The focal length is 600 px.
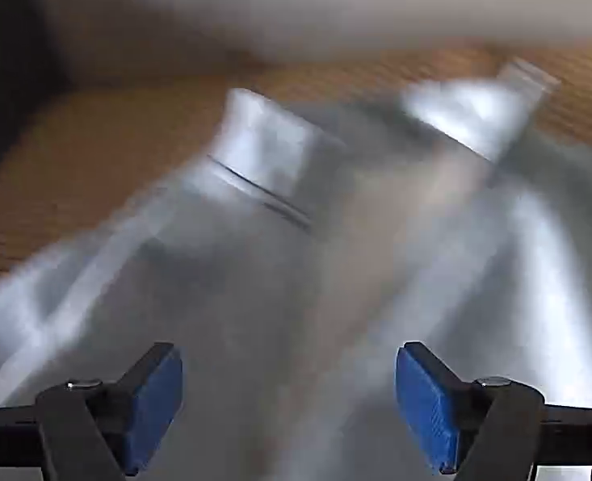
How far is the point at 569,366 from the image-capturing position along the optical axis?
24.4 centimetres

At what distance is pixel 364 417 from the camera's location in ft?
0.87

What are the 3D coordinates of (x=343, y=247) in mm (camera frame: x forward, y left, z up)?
(329, -26, -4)

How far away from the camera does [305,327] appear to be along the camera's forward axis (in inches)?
12.08

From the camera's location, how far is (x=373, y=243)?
325mm

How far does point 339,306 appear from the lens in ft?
1.01

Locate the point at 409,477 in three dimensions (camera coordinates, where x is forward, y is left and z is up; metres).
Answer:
(0.241, -0.049, -0.102)

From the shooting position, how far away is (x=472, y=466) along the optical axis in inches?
2.84

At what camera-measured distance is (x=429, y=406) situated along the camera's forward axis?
0.345 ft

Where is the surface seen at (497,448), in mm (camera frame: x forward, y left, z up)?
(77, -28, -29)

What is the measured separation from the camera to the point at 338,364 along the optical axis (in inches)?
11.31

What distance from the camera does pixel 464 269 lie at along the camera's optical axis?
0.29m
